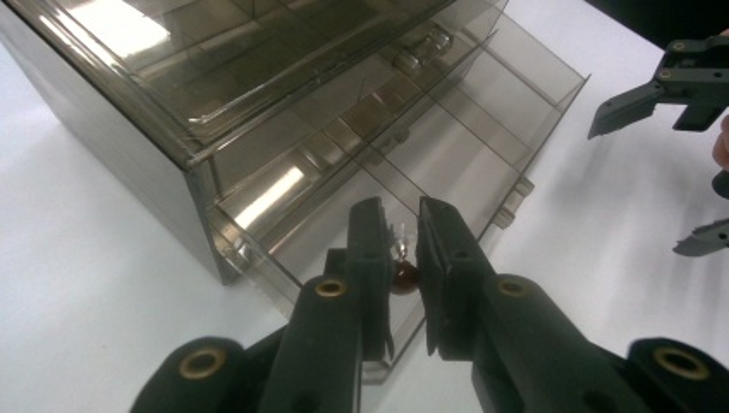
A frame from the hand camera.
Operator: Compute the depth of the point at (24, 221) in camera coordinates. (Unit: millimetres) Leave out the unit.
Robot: 173
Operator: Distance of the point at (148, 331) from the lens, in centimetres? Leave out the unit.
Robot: 16.4
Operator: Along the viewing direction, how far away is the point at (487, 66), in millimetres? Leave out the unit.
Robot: 315
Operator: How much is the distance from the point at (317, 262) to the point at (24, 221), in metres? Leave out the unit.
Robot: 0.138
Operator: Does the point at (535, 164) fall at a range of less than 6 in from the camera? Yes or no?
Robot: No
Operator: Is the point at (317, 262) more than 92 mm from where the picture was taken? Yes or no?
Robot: Yes
